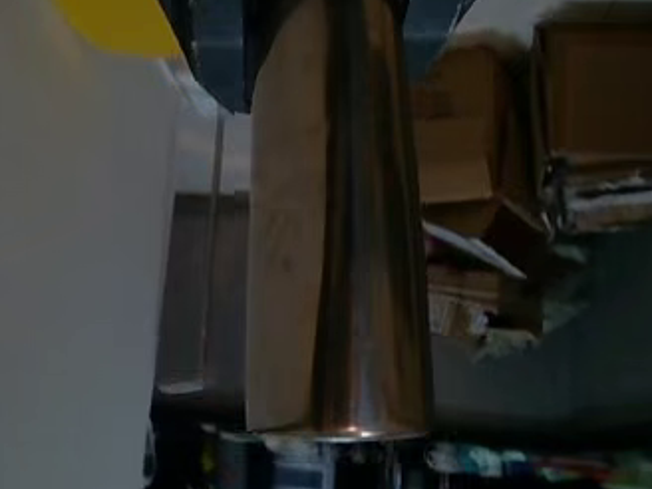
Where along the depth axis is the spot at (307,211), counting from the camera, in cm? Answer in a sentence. Measured from the camera, the spot at (307,211) is 7.0cm away.
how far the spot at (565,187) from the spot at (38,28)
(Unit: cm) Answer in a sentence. The direct distance between the spot at (565,187) and the spot at (38,28) works out to 90.6cm.
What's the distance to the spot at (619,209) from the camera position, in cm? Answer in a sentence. Seen from the camera, the spot at (619,209) lies at a depth of 137.7cm.
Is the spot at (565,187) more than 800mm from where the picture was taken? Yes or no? Yes
